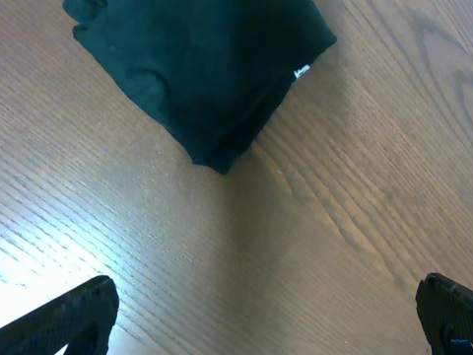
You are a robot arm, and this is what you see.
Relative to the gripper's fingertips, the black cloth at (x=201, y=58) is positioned 5.2 cm left, 4.6 cm up and 19.7 cm forward.
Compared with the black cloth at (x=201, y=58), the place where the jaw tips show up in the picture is lower.
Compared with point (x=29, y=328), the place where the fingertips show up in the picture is higher.
